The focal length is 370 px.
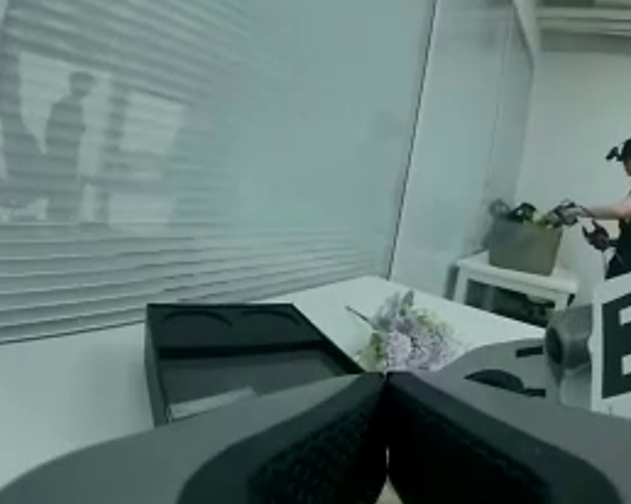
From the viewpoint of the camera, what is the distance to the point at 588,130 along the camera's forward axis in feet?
7.996

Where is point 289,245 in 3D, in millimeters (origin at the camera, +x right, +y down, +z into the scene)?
(-55, -12, 791)

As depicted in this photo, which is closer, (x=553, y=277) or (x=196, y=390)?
(x=196, y=390)

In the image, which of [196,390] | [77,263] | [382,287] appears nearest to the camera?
[196,390]

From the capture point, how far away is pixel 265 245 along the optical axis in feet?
2.419

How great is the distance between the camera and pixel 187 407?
1.018 ft

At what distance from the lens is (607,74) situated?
2289 millimetres

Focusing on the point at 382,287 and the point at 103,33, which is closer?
the point at 103,33

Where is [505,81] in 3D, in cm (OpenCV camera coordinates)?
(112.2, -101.0, 186.9)

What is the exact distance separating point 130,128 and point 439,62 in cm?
104.7

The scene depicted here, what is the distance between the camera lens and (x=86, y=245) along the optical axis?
1.560 feet

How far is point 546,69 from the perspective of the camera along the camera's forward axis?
8.408 feet

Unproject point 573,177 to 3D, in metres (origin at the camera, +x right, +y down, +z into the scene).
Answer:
(2.114, -0.577, 2.541)

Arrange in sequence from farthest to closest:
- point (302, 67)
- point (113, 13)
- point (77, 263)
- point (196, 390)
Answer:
point (302, 67) > point (77, 263) > point (113, 13) > point (196, 390)

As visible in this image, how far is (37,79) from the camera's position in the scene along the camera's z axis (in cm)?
36.5

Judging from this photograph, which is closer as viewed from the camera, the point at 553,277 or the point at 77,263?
the point at 77,263

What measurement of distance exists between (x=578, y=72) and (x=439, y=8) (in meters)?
2.403

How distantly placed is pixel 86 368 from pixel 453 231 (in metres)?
1.551

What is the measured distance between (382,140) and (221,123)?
52.6 cm

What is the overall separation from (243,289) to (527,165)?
2892mm

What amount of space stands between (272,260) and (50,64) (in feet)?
1.693

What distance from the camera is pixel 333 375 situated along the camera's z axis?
1.317 feet

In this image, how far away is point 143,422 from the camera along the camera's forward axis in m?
0.358
